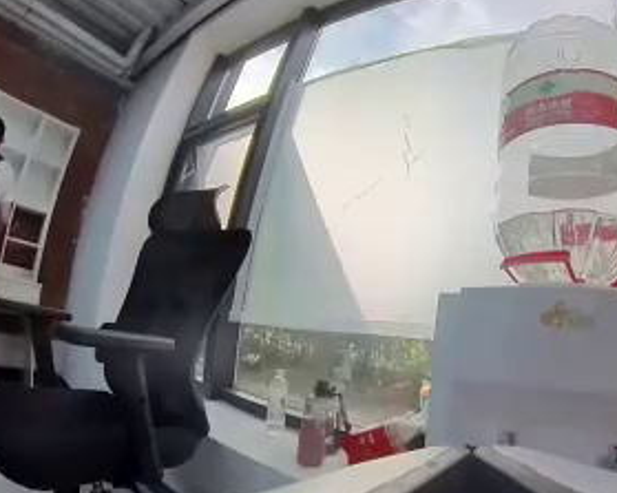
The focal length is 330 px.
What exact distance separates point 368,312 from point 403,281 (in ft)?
0.562

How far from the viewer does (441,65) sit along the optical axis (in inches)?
49.84

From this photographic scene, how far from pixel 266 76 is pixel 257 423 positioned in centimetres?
195.6

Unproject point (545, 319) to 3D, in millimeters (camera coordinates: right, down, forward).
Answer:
(223, 70, 262)

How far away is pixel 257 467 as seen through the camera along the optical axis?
0.878m

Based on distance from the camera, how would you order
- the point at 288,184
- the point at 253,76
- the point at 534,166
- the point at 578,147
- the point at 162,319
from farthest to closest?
the point at 253,76 → the point at 288,184 → the point at 162,319 → the point at 534,166 → the point at 578,147

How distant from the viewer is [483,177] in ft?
3.254

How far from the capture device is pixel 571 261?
1.001ft

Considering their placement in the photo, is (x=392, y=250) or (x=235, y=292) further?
(x=235, y=292)

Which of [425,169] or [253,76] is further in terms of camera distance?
[253,76]

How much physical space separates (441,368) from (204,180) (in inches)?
84.91

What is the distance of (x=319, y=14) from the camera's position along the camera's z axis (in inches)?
77.66

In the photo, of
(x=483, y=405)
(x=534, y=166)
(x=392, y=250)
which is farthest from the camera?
(x=392, y=250)

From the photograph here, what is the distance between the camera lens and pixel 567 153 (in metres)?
0.325

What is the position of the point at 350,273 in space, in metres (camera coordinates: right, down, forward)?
(0.150, 0.097, 1.259)

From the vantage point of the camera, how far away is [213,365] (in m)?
1.554

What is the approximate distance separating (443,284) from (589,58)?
77.7 centimetres

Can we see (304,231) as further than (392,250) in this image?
Yes

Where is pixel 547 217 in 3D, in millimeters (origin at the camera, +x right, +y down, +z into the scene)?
(276, -43, 330)

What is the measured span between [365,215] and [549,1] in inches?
47.81

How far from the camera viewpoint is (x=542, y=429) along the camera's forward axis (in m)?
0.236

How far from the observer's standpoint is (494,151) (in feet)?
3.249

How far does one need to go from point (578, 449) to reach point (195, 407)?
891 millimetres
